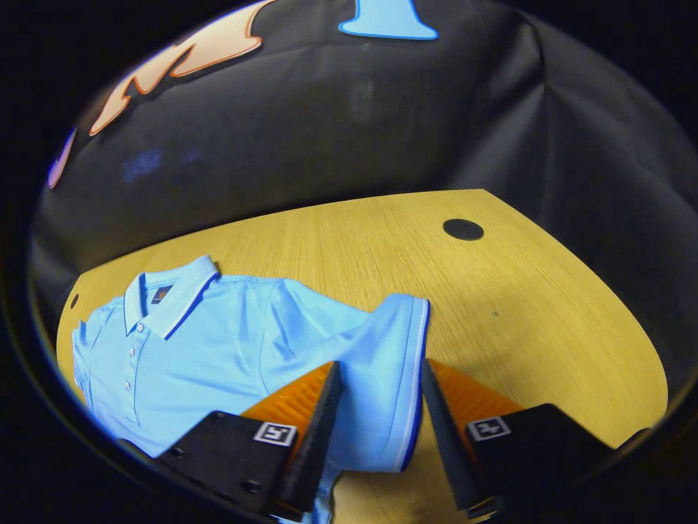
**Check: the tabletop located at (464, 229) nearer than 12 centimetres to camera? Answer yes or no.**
no

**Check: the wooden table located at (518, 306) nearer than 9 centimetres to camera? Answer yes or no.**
no

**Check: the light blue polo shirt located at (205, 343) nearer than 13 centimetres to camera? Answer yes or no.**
no

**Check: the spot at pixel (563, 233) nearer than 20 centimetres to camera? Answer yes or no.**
no

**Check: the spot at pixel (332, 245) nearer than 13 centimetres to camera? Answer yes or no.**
no

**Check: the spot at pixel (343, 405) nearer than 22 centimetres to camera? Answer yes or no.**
yes

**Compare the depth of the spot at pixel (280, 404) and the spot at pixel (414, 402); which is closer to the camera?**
the spot at pixel (280, 404)

